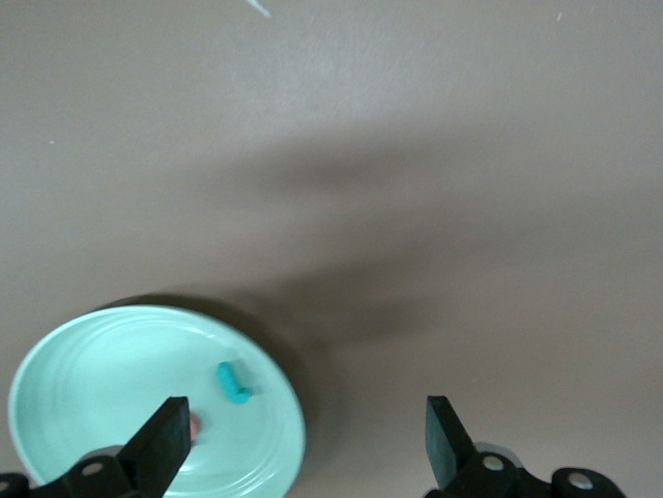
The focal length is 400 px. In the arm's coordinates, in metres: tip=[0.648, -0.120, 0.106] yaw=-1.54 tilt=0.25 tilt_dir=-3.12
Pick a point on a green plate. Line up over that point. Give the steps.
Green plate: at (84, 363)
Spot straight below the gripper: (318, 290)
Offset right in the picture ~ -0.165 m
Offset up in the picture ~ -0.047 m
Picture right, in the arm's axes = (cos(yaw), sin(yaw)) = (cos(-1.54), sin(-1.54)) = (0.031, -1.000)
Picture up, in the arm's axes = (-sin(yaw), cos(yaw)) = (1.000, 0.031)
Move = offset right * picture right + offset up * picture up = -0.165 * (0.031, -1.000) + (-0.047) * (1.000, 0.031) = (-0.052, 0.164) m
Target = tip + move = (0.648, -0.120) + (-0.052, 0.164) = (0.596, 0.044) m
Distance to move = sqrt((-0.052)**2 + 0.164**2) = 0.172 m
Lined up already (within 0.02 m)? 0.172 >= 0.02, so no
